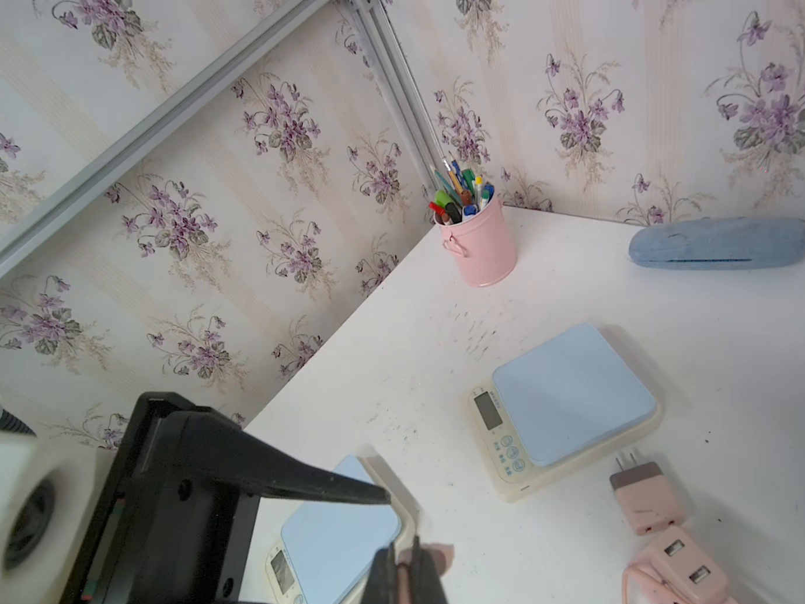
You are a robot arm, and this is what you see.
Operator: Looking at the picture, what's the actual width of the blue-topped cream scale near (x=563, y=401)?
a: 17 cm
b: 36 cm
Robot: a
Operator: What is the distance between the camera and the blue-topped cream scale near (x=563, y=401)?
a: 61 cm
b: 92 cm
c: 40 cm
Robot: c
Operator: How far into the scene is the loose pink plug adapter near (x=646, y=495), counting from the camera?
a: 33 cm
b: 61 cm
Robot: a
